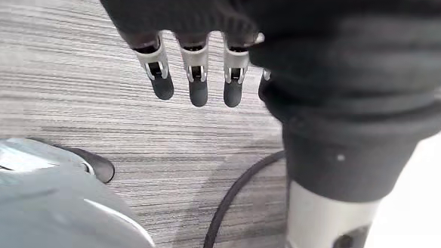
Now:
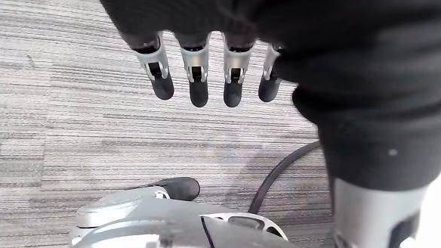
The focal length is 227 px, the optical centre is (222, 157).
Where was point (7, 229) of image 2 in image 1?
out of view
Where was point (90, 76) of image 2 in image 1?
[14, 83]
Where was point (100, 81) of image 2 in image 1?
[27, 89]
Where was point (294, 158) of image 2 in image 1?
[253, 169]
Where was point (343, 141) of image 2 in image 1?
on the gripper
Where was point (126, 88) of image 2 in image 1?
[61, 97]
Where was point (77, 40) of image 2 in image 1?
out of view
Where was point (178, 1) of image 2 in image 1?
on the gripper
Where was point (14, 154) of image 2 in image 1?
out of view
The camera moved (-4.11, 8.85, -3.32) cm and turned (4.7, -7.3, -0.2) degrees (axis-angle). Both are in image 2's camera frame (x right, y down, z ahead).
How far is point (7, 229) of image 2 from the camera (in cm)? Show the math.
Same point in image 1: out of view, so can't triangulate
Depth by eye ~ 50.2 cm
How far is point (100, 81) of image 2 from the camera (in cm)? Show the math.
Same point in image 1: (27, 89)
Lens distortion: small
Without the rotation = (27, 89) rotated by (-4.7, 7.3, 0.2) degrees = (76, 113)
Disparity in y = 113 - 81 = 32 px
Pixels from centre = 113 - 157 = -44 px
Depth = (focal length * move down - pixels from centre * move ahead) / disparity = (227 * 8.85 - (-44) * (-3.32)) / 32 = (2008.95 - 146.08) / 32 = 1862.87 / 32 = 58.2 cm
